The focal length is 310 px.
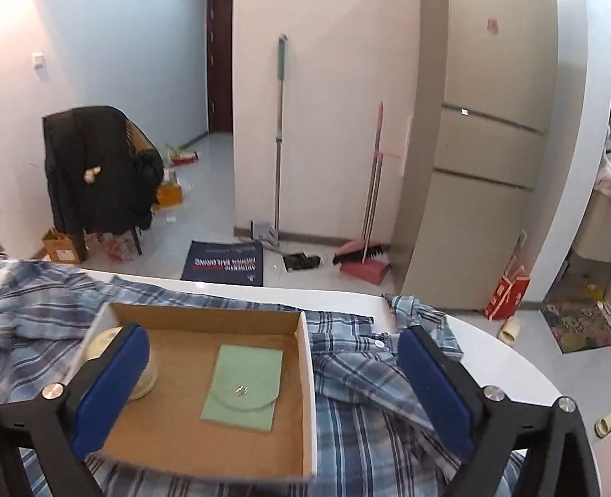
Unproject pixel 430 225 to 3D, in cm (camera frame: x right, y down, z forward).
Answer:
(52.8, -9.4, 122.3)

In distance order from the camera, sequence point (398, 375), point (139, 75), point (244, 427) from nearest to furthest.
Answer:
point (244, 427) → point (398, 375) → point (139, 75)

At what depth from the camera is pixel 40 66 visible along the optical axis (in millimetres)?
1115

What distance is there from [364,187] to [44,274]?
1538mm

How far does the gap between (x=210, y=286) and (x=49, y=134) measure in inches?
53.35

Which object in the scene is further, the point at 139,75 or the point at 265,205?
the point at 139,75

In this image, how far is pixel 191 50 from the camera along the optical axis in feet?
10.27

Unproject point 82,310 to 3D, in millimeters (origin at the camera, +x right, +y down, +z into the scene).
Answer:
(-294, 86, 326)

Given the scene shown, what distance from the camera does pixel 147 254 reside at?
1.67m

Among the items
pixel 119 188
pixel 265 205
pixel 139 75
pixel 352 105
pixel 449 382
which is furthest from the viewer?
pixel 139 75

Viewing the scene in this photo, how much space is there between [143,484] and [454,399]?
0.899 ft

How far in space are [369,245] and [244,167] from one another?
2.717 feet

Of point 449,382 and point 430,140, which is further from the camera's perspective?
point 430,140

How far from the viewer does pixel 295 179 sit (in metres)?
1.68

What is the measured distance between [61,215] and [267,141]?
3.950 feet

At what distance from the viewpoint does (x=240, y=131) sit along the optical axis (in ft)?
5.11

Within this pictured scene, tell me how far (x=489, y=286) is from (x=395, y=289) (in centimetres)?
50.9

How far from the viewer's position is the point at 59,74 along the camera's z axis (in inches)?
51.67

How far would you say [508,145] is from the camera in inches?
38.56

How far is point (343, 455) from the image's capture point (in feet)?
0.80

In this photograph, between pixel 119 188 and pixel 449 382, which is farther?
pixel 119 188

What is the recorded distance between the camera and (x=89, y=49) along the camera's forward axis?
151.6 cm

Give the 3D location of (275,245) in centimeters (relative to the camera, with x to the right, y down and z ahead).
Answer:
(-17.6, -1.9, 180.8)
